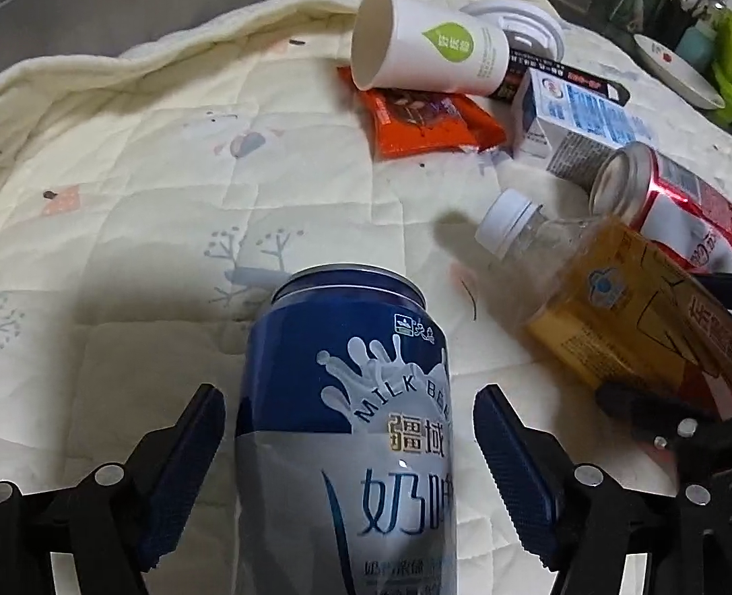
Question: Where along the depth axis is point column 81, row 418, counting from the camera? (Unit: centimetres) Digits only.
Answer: 13.4

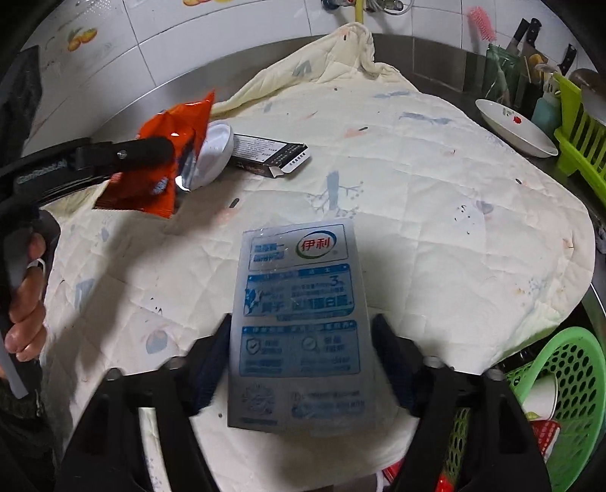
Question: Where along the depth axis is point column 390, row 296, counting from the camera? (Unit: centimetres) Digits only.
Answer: 14.1

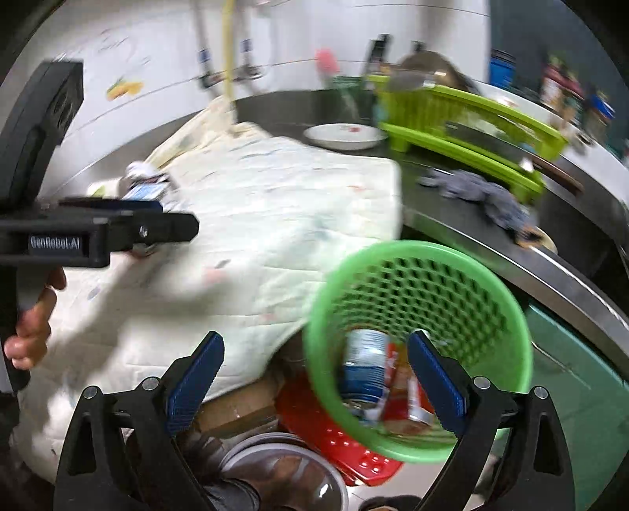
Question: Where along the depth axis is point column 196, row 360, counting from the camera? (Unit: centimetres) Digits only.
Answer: 8.3

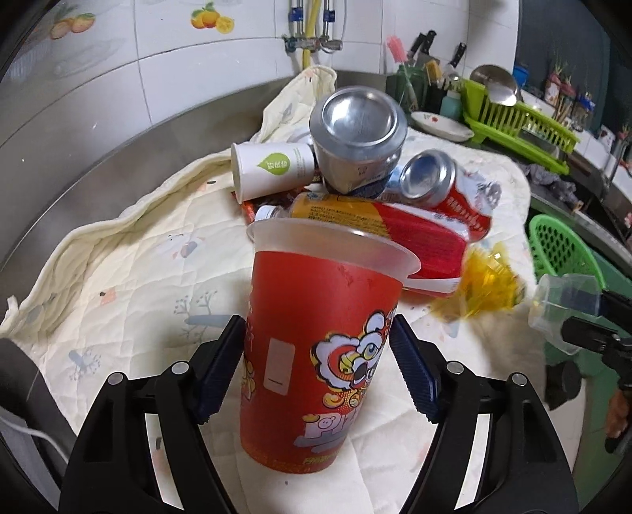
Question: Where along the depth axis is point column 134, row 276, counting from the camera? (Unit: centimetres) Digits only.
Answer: 21.2

